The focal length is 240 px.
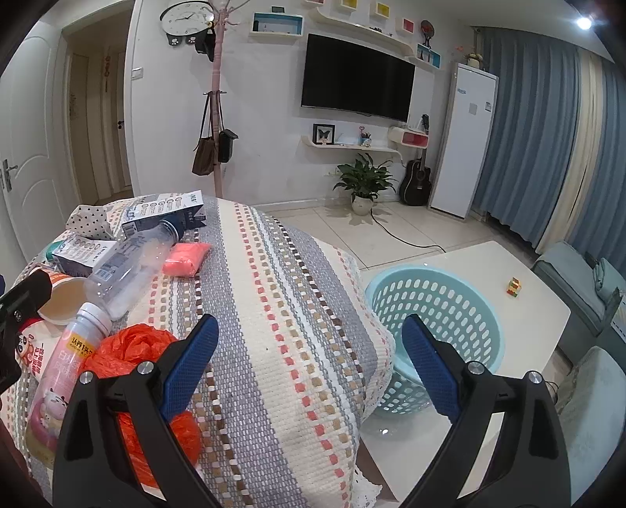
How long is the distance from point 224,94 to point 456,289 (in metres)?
1.755

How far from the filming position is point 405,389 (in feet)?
0.970

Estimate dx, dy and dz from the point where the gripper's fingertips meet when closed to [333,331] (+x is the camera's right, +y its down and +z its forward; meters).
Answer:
(0.017, 0.034, 0.083)

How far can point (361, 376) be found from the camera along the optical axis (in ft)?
0.604

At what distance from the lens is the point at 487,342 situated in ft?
1.074

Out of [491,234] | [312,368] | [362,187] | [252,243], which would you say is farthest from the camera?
[491,234]

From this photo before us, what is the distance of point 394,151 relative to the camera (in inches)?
79.67

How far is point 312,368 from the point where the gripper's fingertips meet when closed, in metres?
0.076

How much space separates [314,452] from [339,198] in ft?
7.065

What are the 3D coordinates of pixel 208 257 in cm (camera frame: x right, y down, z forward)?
(-13.0, 0.4, 27.9)

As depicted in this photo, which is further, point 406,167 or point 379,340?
point 406,167

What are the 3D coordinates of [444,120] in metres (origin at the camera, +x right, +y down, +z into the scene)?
(1.482, -1.514, 2.119)

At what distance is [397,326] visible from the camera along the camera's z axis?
1.599ft

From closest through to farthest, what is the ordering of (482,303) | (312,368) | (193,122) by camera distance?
(312,368)
(482,303)
(193,122)

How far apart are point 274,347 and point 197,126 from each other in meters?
1.729

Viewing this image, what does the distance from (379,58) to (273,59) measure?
35.07 inches

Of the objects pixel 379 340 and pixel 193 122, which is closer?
pixel 379 340

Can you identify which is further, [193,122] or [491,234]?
[491,234]

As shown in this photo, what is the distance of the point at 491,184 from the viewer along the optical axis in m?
2.051

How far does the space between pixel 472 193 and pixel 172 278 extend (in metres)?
2.703

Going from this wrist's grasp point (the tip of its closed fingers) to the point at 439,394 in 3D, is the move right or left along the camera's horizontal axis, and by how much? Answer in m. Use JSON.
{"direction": "right", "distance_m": 0.044}

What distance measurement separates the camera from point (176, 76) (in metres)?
1.100

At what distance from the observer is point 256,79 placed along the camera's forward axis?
1.350 metres

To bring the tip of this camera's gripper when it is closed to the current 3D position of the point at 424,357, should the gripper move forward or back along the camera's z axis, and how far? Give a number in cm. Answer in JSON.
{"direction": "back", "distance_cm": 4.7}

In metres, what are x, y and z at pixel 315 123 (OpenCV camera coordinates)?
(0.014, -1.033, 1.706)

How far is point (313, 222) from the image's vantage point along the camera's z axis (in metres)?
1.908

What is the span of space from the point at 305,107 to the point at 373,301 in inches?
67.80
